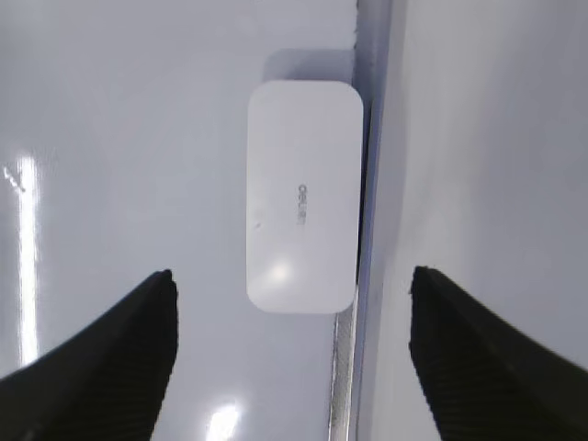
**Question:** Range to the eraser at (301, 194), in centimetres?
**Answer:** Estimated at 25 cm.

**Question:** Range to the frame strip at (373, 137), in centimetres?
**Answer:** Estimated at 27 cm.

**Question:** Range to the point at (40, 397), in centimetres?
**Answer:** Estimated at 7 cm.

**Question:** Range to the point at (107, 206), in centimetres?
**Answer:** Estimated at 28 cm.

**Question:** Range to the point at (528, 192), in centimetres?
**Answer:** Estimated at 28 cm.

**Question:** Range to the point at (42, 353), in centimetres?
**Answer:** Estimated at 30 cm.

